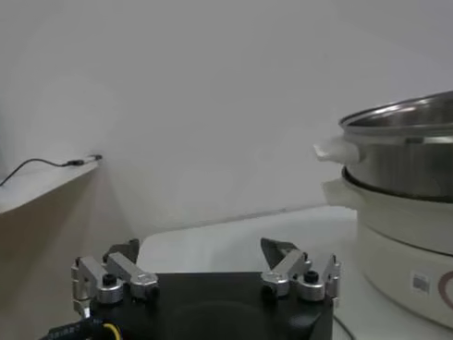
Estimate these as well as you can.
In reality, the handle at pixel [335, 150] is 5.7 cm wide.
